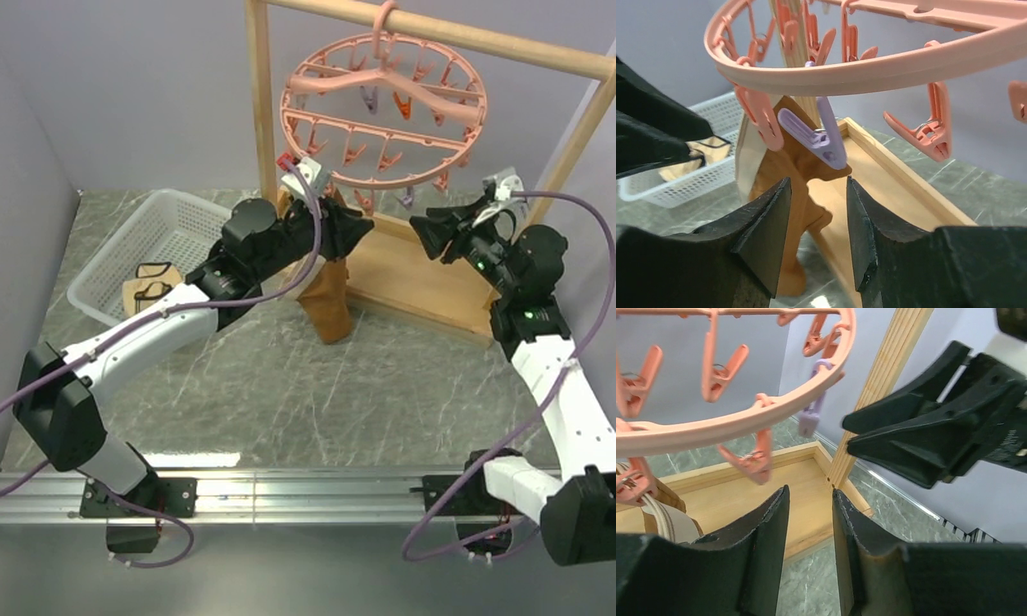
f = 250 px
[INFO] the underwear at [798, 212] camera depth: 30 centimetres.
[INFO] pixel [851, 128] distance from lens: 63 centimetres.
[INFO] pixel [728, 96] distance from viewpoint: 69 centimetres.
